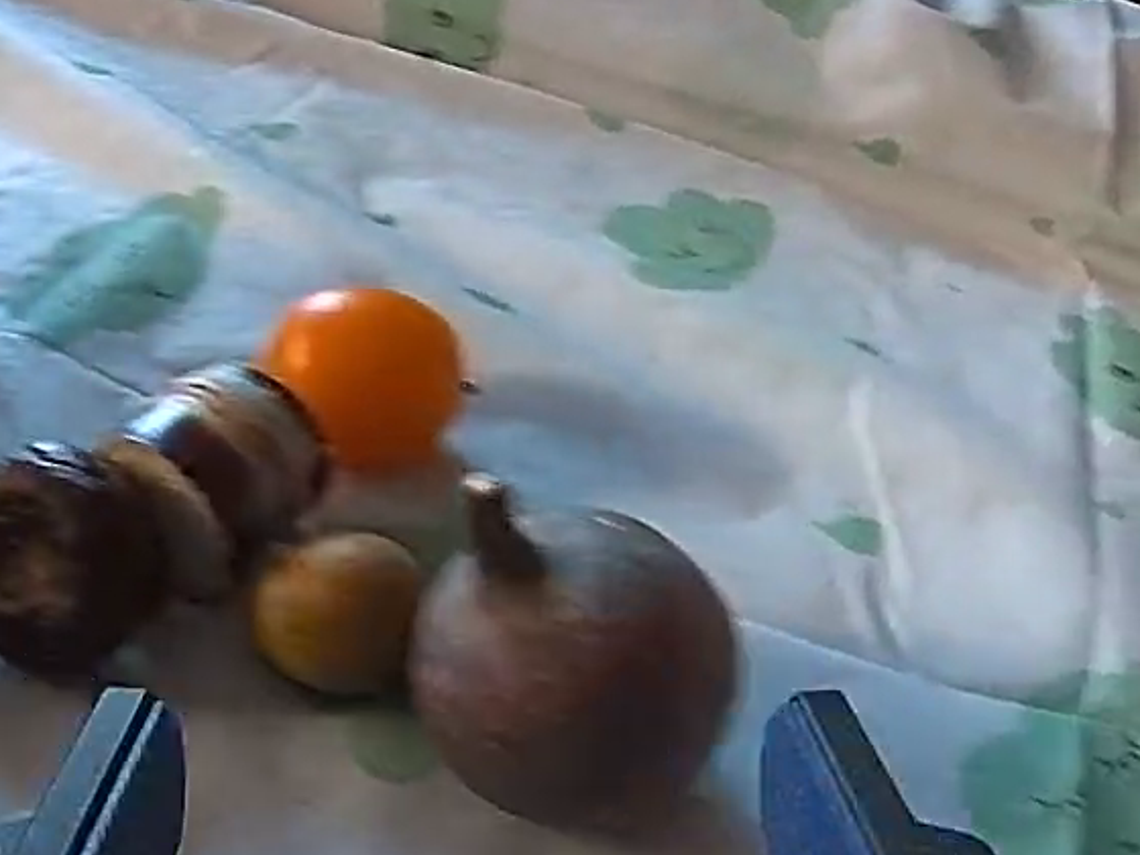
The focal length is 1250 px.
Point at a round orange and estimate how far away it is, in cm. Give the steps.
Pixel: (365, 359)
Opposite edges: (315, 293), (437, 446)
Size in pixels = √((437 - 315)² + (446 - 293)²) = 196 px
True size ≈ 3.8 cm
Depth = focal length · true size / size in pixels = 1250 · 3.8 / 196 = 24.2 cm
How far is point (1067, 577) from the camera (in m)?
0.227
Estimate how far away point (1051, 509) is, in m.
0.244
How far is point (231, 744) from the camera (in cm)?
19.0
